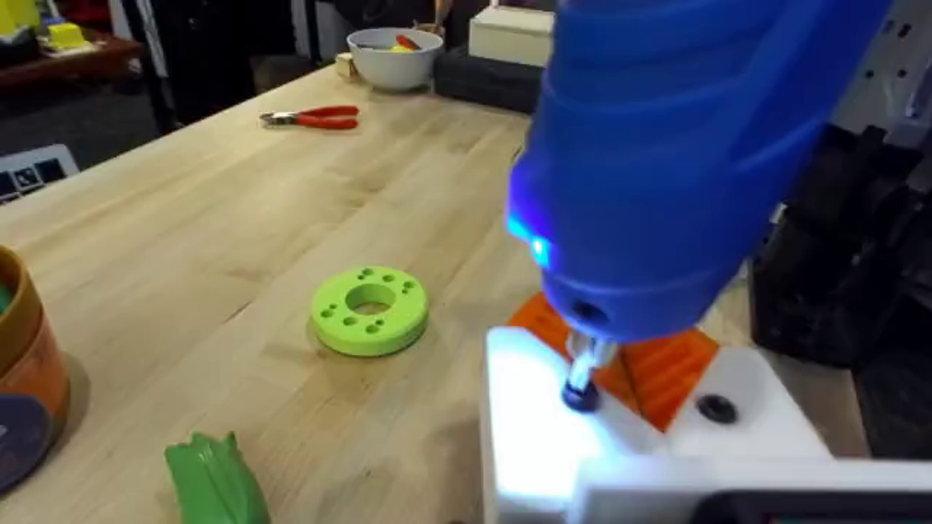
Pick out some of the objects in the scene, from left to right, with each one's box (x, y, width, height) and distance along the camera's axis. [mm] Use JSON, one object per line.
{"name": "orange container", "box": [0, 246, 70, 245], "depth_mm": 287}
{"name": "green plastic object", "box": [165, 432, 106, 92], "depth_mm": 269}
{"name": "red handled pliers", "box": [259, 105, 101, 25], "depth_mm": 756}
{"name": "green plastic object", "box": [309, 266, 119, 91], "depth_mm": 423}
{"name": "small wooden block", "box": [335, 52, 23, 28], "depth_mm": 911}
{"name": "white bowl", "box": [347, 28, 96, 62], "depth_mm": 813}
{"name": "black case", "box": [434, 45, 109, 69], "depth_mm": 819}
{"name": "white box", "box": [469, 4, 84, 63], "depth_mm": 798}

